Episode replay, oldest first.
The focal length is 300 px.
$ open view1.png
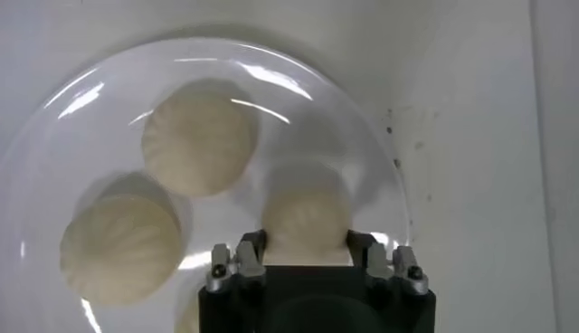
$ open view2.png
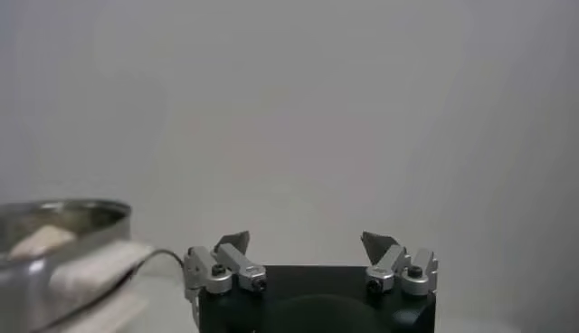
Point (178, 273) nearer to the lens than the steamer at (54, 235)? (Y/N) N
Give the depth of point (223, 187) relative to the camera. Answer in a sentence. Point (223, 187) sits 0.598 m from the camera.
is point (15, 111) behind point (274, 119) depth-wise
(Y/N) Y
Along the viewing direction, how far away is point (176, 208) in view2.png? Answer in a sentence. The distance between the lens and point (176, 208) in view2.png is 0.632 m.
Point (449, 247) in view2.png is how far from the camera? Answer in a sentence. Point (449, 247) in view2.png appears at a camera distance of 0.498 m.
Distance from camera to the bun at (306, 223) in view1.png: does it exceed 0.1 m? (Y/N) Y
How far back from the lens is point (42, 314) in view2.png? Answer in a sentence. The image puts point (42, 314) in view2.png at a depth of 0.257 m.
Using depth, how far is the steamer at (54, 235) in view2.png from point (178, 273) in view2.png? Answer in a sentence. The estimated distance from point (178, 273) in view2.png to the steamer at (54, 235) in view2.png is 0.311 m.
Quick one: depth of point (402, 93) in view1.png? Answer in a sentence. The image puts point (402, 93) in view1.png at a depth of 0.262 m.
